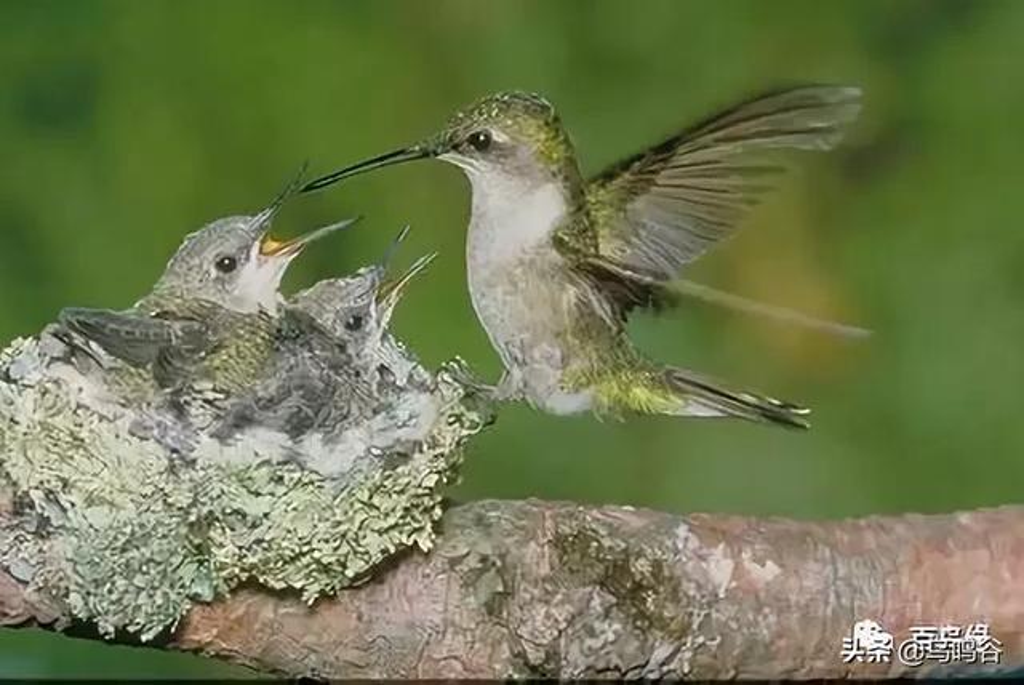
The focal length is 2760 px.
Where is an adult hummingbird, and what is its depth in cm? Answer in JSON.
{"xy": [610, 239], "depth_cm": 36.7}
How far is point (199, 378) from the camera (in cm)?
35.1
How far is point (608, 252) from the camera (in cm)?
36.5
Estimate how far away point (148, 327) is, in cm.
34.9
